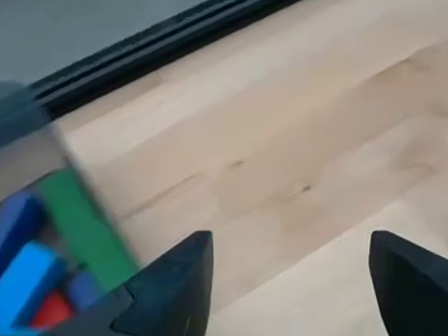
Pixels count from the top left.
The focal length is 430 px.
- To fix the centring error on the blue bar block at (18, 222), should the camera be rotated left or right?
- Left.
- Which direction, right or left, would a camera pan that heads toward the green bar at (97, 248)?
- Left.
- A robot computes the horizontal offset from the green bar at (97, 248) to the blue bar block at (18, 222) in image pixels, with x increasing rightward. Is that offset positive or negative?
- Negative.
